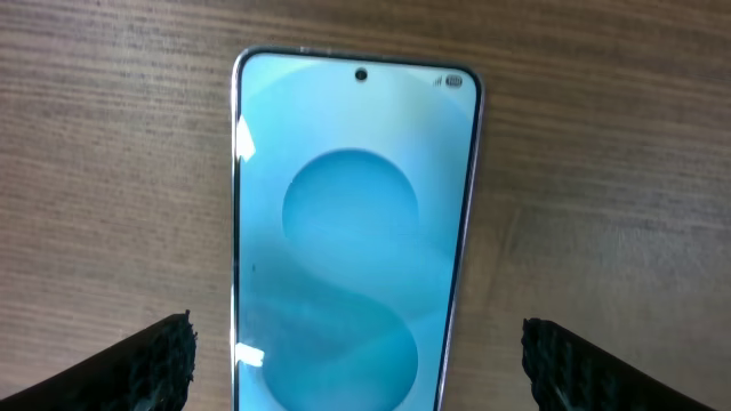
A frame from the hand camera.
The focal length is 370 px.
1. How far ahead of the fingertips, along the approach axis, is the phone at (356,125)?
roughly 3.6 centimeters
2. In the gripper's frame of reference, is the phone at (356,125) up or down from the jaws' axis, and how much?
up 4.6 centimeters
